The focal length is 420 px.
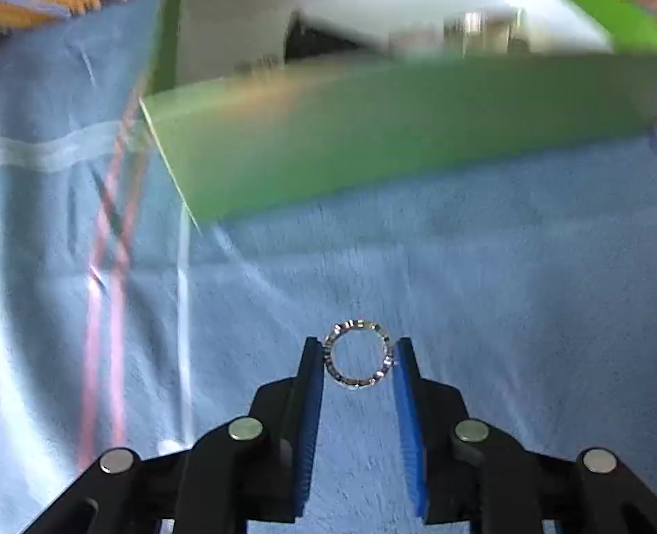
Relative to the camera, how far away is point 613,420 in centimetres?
13.5

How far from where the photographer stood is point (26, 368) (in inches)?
6.07

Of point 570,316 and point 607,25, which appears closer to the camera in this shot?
point 570,316

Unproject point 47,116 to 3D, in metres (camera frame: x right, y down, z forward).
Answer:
(-0.205, -0.104, 0.242)

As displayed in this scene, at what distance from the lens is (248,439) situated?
0.08m

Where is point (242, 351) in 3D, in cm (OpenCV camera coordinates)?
(-3.4, 3.3, 16.0)

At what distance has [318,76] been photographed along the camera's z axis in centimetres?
13.0

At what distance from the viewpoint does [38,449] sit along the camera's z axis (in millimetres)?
137

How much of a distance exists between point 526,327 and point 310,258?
95 mm

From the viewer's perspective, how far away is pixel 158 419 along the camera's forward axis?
0.483 ft

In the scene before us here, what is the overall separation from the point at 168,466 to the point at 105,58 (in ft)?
1.03

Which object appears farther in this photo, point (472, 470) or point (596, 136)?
point (596, 136)

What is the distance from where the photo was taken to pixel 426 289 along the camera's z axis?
170 millimetres

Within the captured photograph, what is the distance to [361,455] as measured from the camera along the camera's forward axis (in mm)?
140

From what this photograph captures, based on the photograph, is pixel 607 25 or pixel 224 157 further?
pixel 607 25

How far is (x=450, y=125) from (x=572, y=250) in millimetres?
82

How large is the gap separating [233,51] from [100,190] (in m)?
0.13
